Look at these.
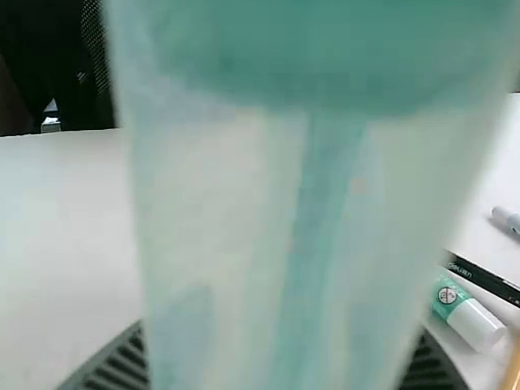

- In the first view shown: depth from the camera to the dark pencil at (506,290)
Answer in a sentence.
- The distance between the lens and the dark pencil at (506,290) is 0.252 m.
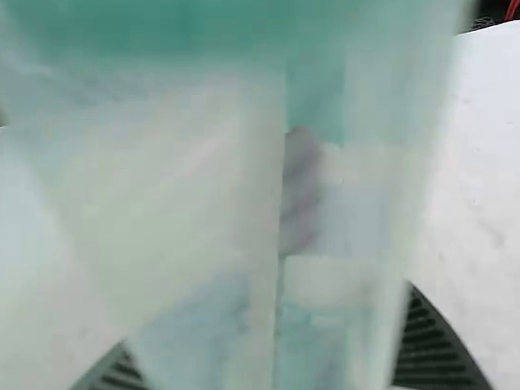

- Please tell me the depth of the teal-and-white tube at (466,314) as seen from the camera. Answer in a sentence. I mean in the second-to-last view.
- Looking through the camera, the teal-and-white tube at (466,314) is about 0.237 m away.
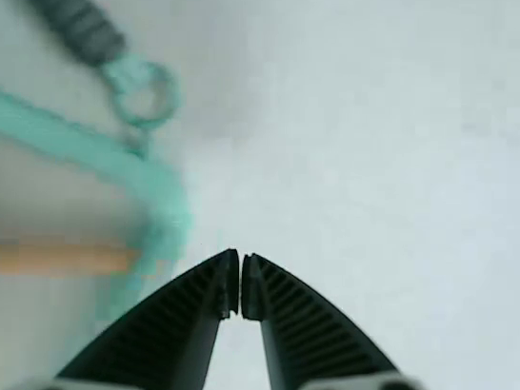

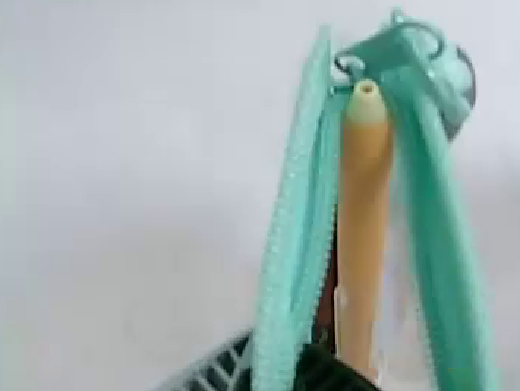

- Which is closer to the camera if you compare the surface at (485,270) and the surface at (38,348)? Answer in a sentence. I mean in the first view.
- Looking at the surface at (485,270) and the surface at (38,348), the camera sits closer to the surface at (38,348).
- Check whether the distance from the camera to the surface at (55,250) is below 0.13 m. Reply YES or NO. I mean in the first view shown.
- NO
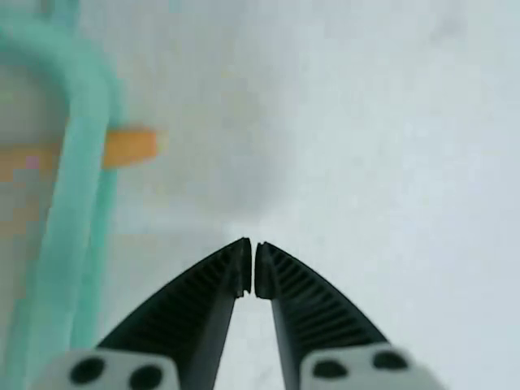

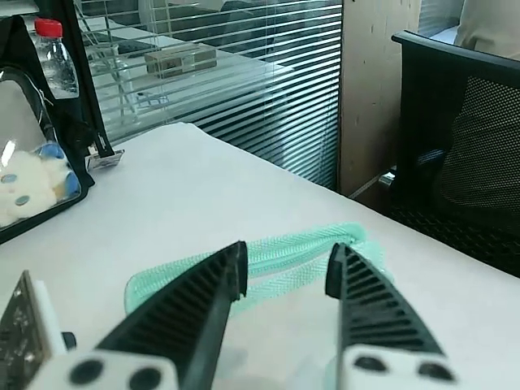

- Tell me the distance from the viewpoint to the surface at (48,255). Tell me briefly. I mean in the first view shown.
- The surface at (48,255) sits 0.259 m from the camera.
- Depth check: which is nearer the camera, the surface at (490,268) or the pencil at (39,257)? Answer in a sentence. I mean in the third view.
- Between the surface at (490,268) and the pencil at (39,257), the one more in the foreground is the pencil at (39,257).
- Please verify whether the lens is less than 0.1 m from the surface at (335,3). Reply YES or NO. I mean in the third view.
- NO
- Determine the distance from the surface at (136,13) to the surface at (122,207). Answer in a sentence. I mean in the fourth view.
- From the surface at (136,13) to the surface at (122,207) it is 0.107 m.
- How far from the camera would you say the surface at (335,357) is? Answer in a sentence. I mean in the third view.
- The distance from the camera to the surface at (335,357) comes out to 0.087 m.
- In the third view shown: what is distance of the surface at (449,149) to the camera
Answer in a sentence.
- The surface at (449,149) lies at roughly 0.192 m from the camera.
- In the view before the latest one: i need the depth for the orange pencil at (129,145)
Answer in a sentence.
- The orange pencil at (129,145) has a depth from the camera of 0.143 m.
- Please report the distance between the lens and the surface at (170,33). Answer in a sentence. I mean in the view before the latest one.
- As far as I can tell, the surface at (170,33) is 0.134 m from the camera.
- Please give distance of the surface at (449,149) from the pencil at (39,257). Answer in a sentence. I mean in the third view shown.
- The surface at (449,149) and the pencil at (39,257) are 0.175 m apart.
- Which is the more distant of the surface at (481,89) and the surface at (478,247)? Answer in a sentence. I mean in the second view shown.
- Of the pair the surface at (481,89) and the surface at (478,247), the one farther out is the surface at (481,89).
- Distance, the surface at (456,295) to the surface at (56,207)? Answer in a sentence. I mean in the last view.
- Going straight from the surface at (456,295) to the surface at (56,207) covers 0.471 m.
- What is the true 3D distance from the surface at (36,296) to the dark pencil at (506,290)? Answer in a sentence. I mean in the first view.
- The distance of the surface at (36,296) from the dark pencil at (506,290) is about 0.246 m.
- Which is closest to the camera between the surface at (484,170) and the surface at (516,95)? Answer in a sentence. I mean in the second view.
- Between the surface at (484,170) and the surface at (516,95), the lens is nearest to the surface at (484,170).
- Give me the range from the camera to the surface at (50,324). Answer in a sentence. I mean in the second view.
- The distance between the lens and the surface at (50,324) is 0.226 m.
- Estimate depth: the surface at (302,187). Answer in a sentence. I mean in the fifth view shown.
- The distance from the camera to the surface at (302,187) comes out to 0.157 m.
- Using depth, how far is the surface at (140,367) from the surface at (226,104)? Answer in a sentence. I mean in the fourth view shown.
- The actual distance between the surface at (140,367) and the surface at (226,104) is close to 0.142 m.
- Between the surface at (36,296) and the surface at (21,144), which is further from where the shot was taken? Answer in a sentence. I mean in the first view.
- Depth comparison of the surface at (21,144) and the surface at (36,296): the farther is the surface at (21,144).
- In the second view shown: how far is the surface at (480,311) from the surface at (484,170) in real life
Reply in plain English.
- Straight-line distance, the surface at (484,170) to the surface at (480,311): 0.104 m.
